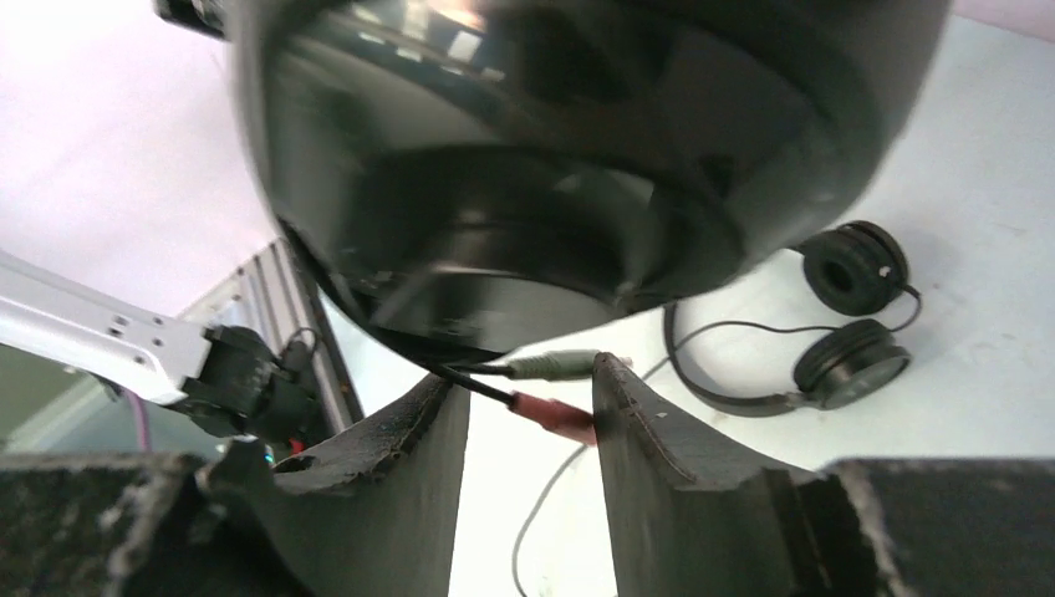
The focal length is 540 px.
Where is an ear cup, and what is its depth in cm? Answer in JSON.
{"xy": [862, 335], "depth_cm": 34.2}
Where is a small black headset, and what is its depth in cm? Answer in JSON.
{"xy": [855, 264], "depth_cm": 36.6}
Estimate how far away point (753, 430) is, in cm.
39.7
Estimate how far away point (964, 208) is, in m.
0.417
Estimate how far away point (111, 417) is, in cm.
72.1
